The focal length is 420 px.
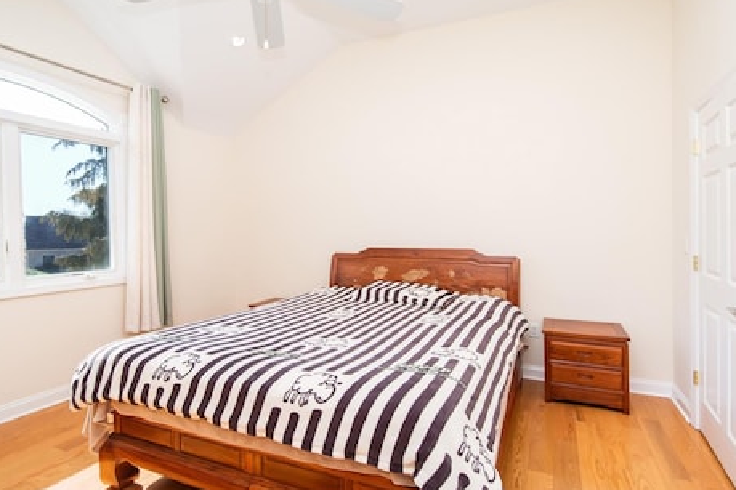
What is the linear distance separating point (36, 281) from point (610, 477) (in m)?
3.89

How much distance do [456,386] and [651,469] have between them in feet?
4.59

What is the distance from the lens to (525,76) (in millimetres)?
3563

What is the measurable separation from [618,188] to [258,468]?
3.15 metres

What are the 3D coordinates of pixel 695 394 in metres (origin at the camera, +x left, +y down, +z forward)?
(-2.00, 0.92, 2.68)

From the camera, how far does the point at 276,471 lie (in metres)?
1.66

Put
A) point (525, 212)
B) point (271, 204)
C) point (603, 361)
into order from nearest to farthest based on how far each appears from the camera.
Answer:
1. point (603, 361)
2. point (525, 212)
3. point (271, 204)

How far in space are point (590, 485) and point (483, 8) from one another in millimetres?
3472

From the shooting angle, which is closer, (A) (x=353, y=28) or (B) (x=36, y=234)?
(B) (x=36, y=234)

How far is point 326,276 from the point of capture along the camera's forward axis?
4.37 m

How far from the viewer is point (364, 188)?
4.16 m

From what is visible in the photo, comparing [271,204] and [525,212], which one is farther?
[271,204]

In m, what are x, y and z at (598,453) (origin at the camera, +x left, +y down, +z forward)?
(-1.26, 1.15, 2.37)

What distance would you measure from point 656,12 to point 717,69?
1.23m

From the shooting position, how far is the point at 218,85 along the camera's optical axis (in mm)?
3944

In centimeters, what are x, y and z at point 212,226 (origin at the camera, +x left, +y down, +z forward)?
(169, -20, 448)

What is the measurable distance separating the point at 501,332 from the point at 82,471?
2.46 meters

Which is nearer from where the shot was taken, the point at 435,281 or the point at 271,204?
the point at 435,281

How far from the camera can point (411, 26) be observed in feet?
12.6

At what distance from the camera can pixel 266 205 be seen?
462 centimetres

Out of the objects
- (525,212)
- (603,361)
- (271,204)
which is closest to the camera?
(603,361)

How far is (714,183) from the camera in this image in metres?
2.38

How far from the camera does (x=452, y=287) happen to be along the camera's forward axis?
12.0 ft
